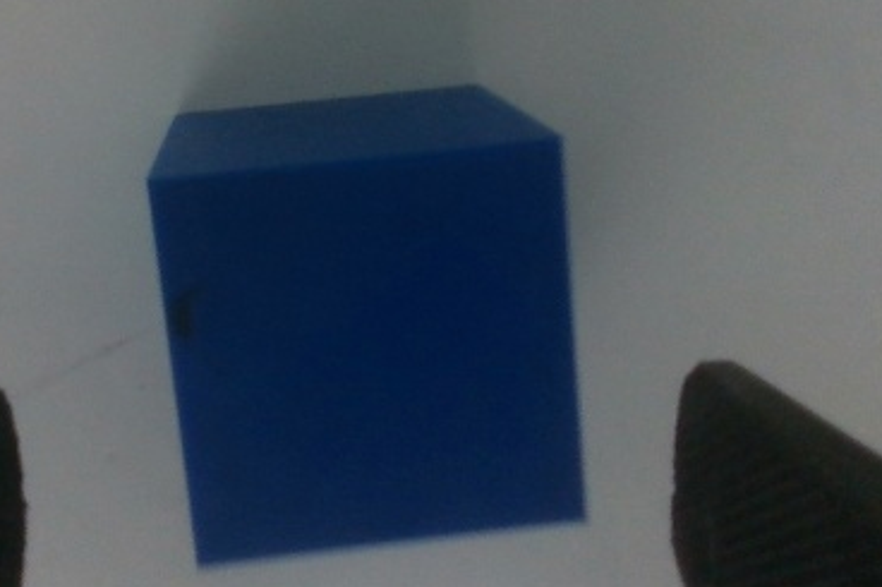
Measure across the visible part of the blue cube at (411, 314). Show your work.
Actual size ≈ 5.0 cm
Edges: (168, 343), (571, 295)
Size in pixels = sqrt((571 - 168)^2 + (343 - 295)^2) = 406 px
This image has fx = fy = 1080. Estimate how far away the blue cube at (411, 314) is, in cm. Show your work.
Distance from the camera = focal length * actual size / size in pixels = 1080 * 5.0 / 406 = 13.3 cm
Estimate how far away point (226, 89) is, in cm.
17.5
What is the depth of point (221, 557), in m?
0.137
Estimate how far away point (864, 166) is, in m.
0.185
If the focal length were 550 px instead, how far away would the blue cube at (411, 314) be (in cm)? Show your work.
Distance from the camera = focal length * actual size / size in pixels = 550 * 5.0 / 406 = 6.8 cm
